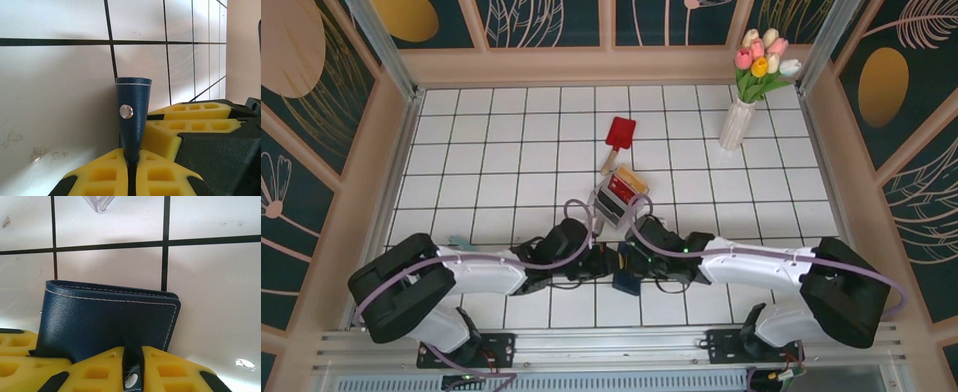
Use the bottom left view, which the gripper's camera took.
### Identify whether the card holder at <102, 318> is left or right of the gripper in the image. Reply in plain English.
Should be left.

